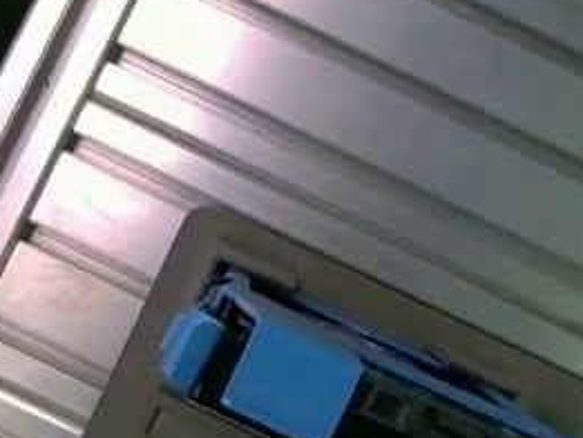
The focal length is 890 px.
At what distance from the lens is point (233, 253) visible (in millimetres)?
344

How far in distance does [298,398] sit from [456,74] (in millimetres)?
197

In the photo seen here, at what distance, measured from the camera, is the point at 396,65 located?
1.169ft

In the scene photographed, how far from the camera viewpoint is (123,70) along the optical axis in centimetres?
35.3

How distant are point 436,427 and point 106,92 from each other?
0.678 feet

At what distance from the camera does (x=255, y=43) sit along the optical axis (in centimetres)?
35.4

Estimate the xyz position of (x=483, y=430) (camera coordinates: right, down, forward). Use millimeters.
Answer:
(44, 49, 210)

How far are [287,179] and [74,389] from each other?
118 millimetres

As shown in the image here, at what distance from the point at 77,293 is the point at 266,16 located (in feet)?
0.442

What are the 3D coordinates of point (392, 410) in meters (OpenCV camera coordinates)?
(0.023, 0.043, 0.205)

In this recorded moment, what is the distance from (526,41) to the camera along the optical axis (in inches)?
14.10

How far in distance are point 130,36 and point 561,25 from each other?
17.6cm

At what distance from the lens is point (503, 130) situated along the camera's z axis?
359mm

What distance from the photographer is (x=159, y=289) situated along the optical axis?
34.8cm

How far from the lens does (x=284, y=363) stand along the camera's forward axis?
0.199 metres

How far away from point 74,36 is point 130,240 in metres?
0.085

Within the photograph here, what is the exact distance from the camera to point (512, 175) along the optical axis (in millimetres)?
359

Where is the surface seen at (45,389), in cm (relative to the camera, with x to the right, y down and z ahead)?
(-9.8, 6.8, 35.4)
